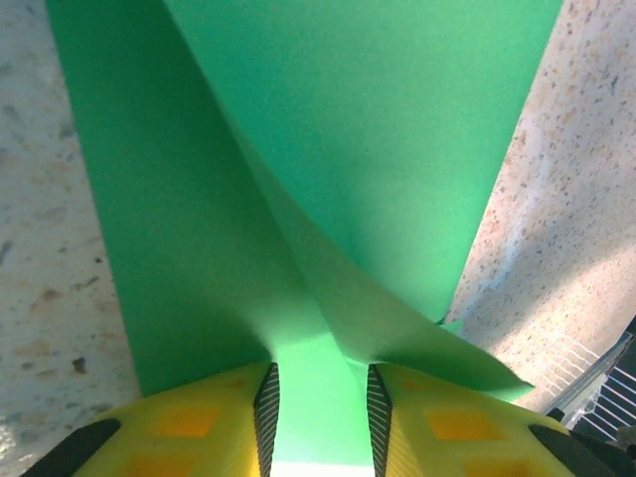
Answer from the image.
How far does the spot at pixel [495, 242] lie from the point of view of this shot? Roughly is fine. Approximately 5 inches.
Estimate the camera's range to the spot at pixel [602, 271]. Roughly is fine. 10 inches, roughly.
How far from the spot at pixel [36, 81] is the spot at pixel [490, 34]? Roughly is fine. About 3 inches, straight-line.
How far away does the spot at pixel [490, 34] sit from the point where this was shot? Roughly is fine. Close to 3 inches.
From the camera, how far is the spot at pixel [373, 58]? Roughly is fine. Close to 3 inches.
